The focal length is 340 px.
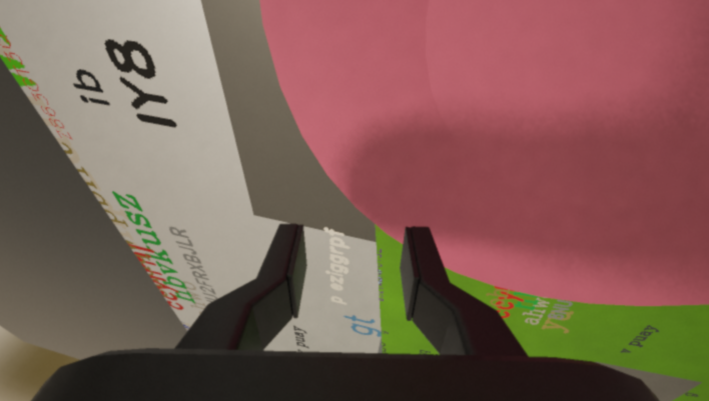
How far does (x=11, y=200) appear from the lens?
5.766 feet

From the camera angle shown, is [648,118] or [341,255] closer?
[648,118]

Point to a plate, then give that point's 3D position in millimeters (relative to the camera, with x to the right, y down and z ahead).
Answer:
(548, 114), at (70, -31, 122)

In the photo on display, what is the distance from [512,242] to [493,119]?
6.3cm

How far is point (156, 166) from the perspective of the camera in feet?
0.67

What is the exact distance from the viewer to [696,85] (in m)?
0.10

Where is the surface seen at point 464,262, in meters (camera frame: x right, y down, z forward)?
(0.055, 0.031, 0.170)

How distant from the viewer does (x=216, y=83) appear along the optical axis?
15.4cm

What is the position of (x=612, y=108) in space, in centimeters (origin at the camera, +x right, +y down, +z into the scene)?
(8.9, -3.2, 11.5)

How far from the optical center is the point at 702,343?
0.626 ft

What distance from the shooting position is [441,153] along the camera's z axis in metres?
0.14

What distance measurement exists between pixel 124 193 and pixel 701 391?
1.348 ft

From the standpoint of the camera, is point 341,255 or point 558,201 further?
point 341,255

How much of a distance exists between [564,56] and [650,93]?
0.03 metres

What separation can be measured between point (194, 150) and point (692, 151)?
0.22 metres

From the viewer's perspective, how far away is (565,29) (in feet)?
0.34

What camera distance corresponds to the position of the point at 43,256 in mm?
2181
